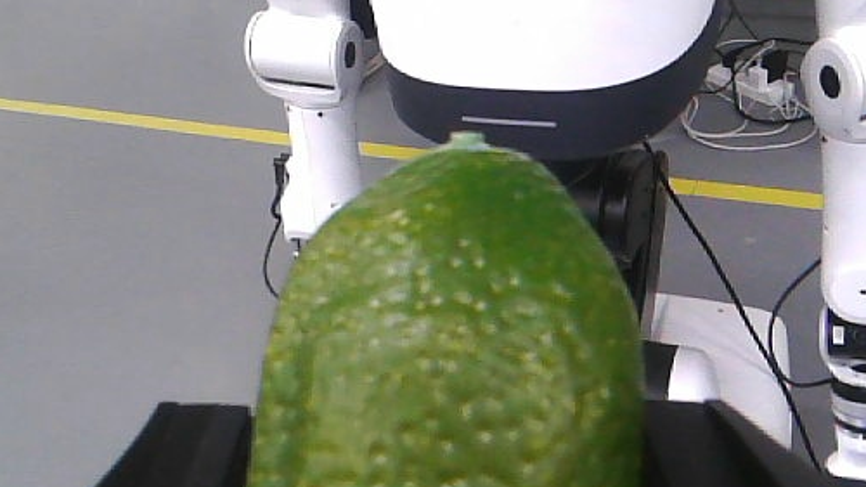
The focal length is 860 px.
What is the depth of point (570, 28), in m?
0.59
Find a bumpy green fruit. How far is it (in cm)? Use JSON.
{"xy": [445, 479], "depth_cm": 9.8}
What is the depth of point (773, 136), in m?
2.03
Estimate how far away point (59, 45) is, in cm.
319.4
